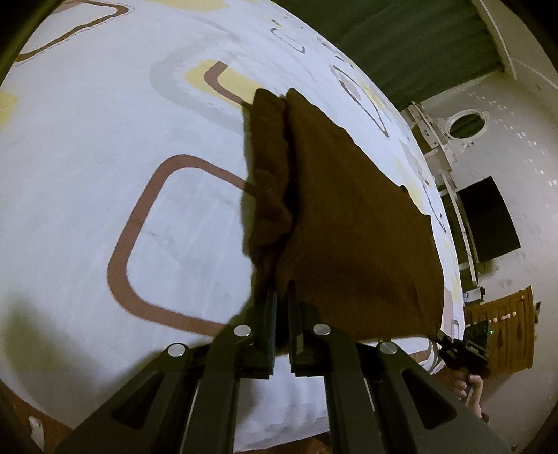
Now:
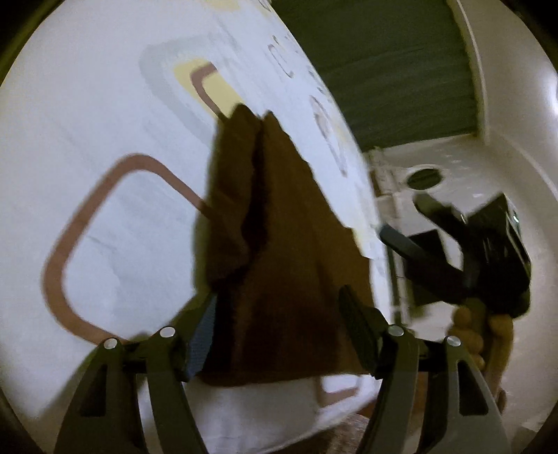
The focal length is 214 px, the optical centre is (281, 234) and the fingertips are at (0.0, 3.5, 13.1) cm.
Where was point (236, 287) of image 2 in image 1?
[289, 252]
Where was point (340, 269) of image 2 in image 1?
[396, 227]
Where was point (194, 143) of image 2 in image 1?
[226, 134]
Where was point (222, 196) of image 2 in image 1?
[263, 174]
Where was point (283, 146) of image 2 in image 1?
[312, 118]
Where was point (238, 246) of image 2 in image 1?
[285, 214]
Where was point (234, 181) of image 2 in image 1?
[272, 158]
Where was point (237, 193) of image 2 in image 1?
[276, 168]
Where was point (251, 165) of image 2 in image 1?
[284, 140]
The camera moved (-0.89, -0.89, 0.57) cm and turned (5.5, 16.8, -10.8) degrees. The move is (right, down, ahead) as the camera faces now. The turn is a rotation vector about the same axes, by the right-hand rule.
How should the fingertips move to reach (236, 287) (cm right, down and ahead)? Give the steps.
Match in image 1: (289, 252)
Lens distortion: small
Without the rotation = (289, 252) rotated by (-5.5, -16.8, 10.8) degrees = (219, 269)
Disparity in y = 269 - 287 = -18 px
Pixels from centre = 269 - 234 = 35 px
Depth = (focal length * move down - pixels from centre * move ahead) / disparity = (214 * (-0.89) - 35 * 0.57) / (-18) = (-190.46 - 19.95) / (-18) = -210.41 / (-18) = 11.7 cm
Right of the camera = (x - centre x) * depth / focal length = (236 - 281) * 11.7 / 214 = -2.5 cm
Down from the camera = (y - centre y) * depth / focal length = (287 - 234) * 11.7 / 214 = 2.9 cm
Offset = (right, down, depth) - fingertips = (-2.5, 2.9, 11.7) - (0.0, 3.5, 13.1) = (-2.5, -0.6, -1.4) cm
Between the fingers? maybe
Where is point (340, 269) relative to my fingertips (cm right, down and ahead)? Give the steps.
Match in image 1: (396, 227)
Lens distortion: too large to triangulate
Depth by eye ~ 29.8 cm
Right of the camera ~ 8.5 cm
Down from the camera ~ 5.0 cm
Offset = (right, down, depth) - fingertips = (8.5, 5.0, 29.8) - (0.0, 3.5, 13.1) = (8.5, 1.5, 16.7) cm
Between the fingers? no
